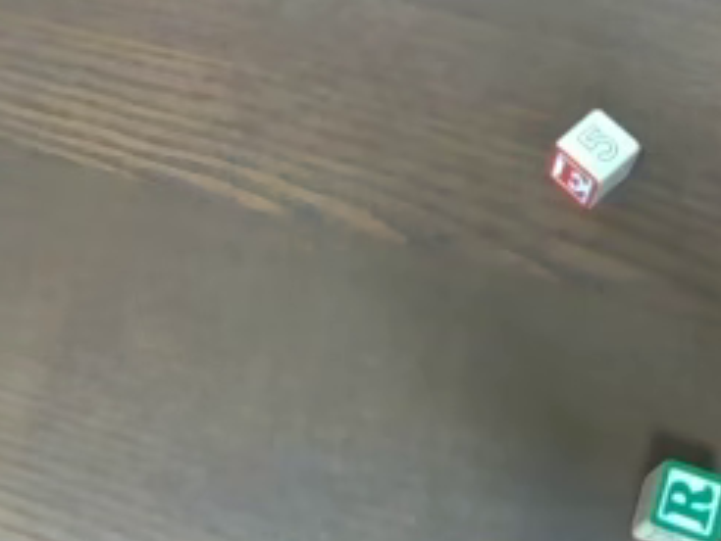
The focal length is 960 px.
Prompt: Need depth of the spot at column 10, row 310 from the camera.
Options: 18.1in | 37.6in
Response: 18.1in

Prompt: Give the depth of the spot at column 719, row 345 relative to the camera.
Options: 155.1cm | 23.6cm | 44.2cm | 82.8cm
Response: 44.2cm

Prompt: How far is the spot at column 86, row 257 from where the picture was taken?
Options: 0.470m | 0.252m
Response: 0.470m

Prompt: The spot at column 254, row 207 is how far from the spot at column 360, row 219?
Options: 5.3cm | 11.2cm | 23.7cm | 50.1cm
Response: 5.3cm

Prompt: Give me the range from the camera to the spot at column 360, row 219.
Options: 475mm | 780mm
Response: 475mm

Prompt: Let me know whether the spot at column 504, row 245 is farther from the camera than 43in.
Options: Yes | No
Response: No

